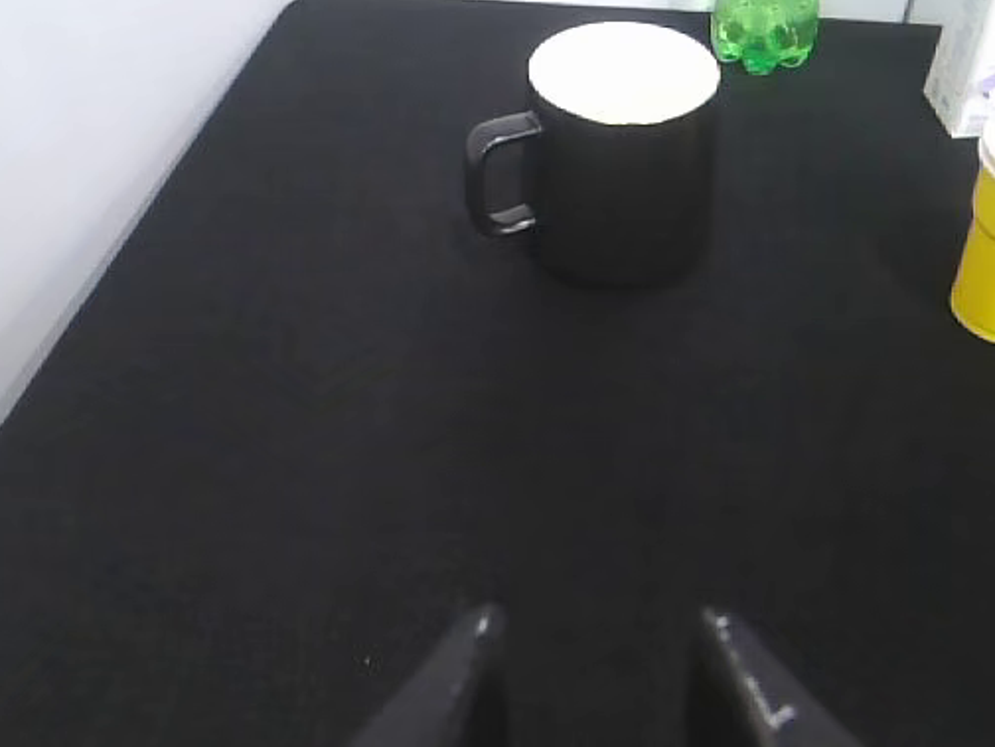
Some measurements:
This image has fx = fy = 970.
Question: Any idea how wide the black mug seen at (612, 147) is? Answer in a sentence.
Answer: Width-wise, the black mug seen at (612, 147) comes in at 10 centimeters.

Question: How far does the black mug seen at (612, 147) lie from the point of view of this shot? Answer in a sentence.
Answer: The distance between the camera and the black mug seen at (612, 147) comes out to 39 centimeters.

